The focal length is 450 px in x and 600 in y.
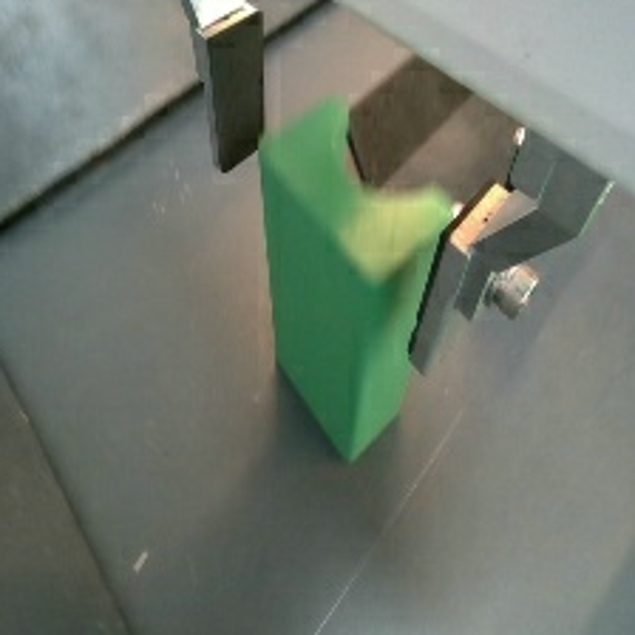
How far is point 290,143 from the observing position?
151 millimetres

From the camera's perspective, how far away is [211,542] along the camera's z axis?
188 millimetres

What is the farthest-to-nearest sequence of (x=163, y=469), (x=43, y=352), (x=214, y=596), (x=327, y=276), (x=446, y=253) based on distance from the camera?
(x=43, y=352), (x=163, y=469), (x=214, y=596), (x=327, y=276), (x=446, y=253)

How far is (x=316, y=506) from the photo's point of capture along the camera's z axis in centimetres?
19.7

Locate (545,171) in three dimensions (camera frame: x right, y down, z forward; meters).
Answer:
(0.046, -0.022, 0.093)

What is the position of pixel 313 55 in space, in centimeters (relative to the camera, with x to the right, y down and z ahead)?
(-0.4, -15.7, 35.5)

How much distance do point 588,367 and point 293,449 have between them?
6.09 inches

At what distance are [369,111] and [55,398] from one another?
0.695 feet

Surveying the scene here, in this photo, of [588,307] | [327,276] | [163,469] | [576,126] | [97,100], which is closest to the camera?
[576,126]

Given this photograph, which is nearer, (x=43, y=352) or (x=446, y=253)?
(x=446, y=253)

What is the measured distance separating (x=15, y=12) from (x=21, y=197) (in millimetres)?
83

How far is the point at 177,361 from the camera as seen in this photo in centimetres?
22.7

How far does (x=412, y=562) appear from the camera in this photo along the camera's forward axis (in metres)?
0.19

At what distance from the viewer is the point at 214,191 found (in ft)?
0.93

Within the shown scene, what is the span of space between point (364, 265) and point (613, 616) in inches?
6.11

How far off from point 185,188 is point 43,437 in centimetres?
14.0

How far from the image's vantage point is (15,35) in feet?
0.85

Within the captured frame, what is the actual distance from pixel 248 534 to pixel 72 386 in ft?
0.35

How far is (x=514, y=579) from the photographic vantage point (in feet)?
0.61

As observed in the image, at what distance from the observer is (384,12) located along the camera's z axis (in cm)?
7.7

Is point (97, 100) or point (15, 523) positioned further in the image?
point (97, 100)

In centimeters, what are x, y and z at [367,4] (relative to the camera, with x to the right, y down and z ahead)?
(0.9, -4.1, 7.8)

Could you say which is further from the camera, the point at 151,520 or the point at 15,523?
the point at 151,520
